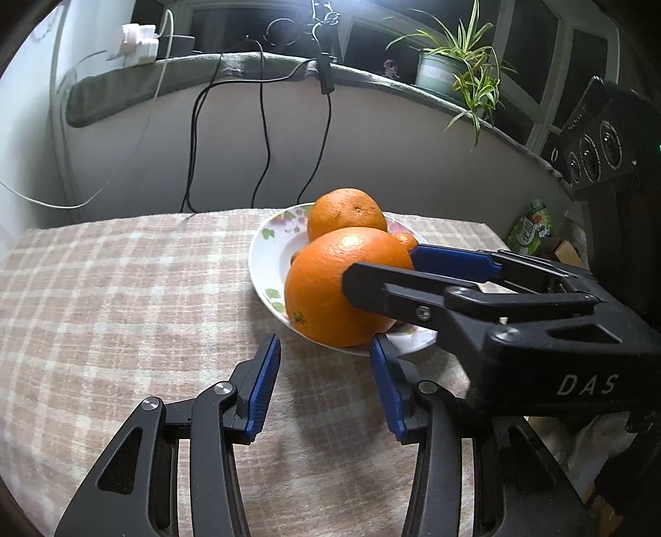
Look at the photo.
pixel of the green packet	[532, 227]
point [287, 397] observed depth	5.7 inches
